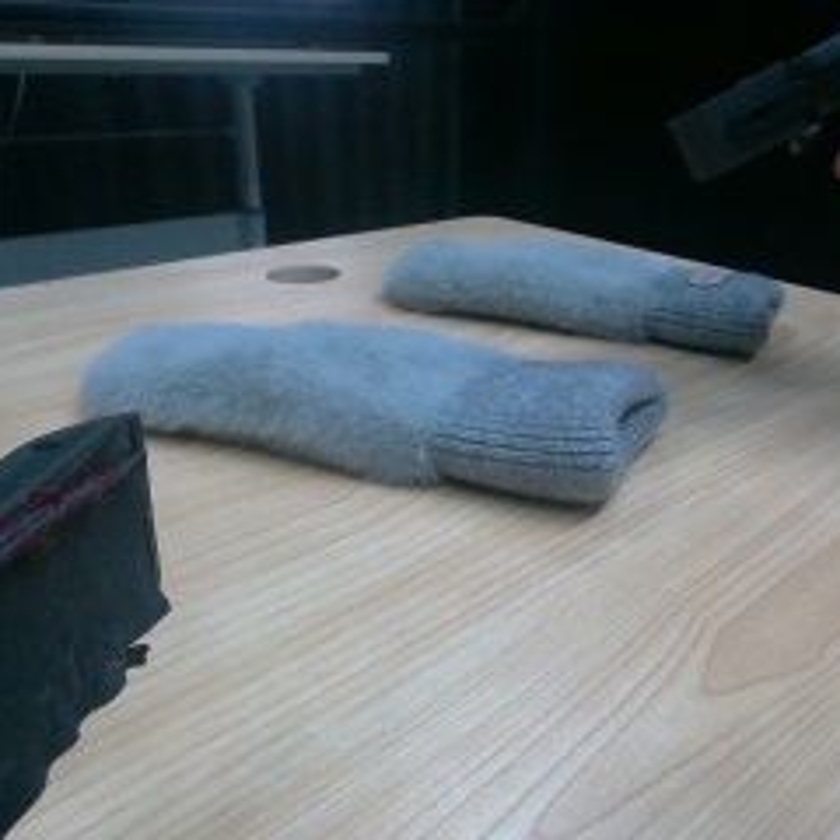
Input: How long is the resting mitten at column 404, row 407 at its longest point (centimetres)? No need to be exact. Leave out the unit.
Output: 21
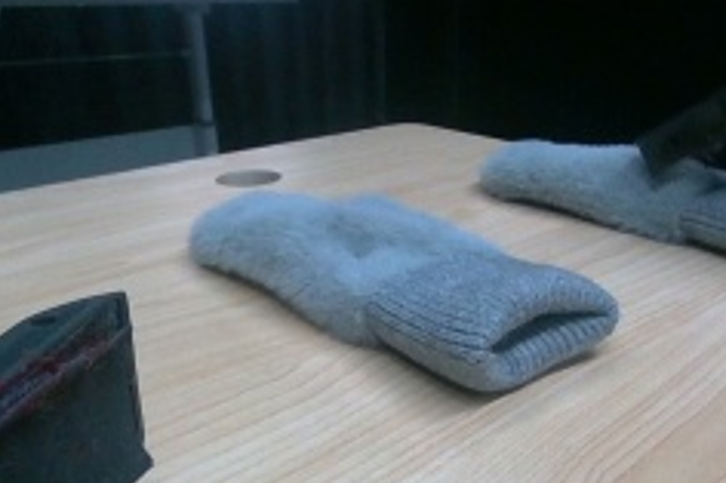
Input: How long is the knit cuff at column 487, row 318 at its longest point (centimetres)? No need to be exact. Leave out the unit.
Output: 10
